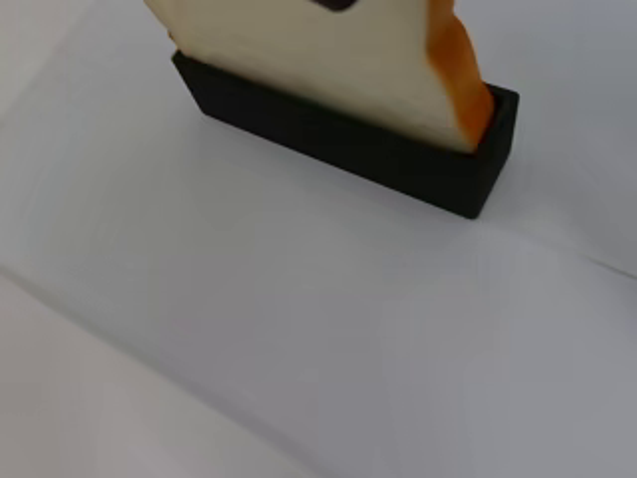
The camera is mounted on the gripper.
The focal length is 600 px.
Query: How far away from the viewer does point (345, 391) sit (inches)? Number only.
Result: 8.2
Query: what depth is point (323, 377) at
(in inches) Number only.
Result: 8.3
Query: For the log: distance between point (323, 377) and point (345, 391) (inches)? Number only.
Result: 0.3
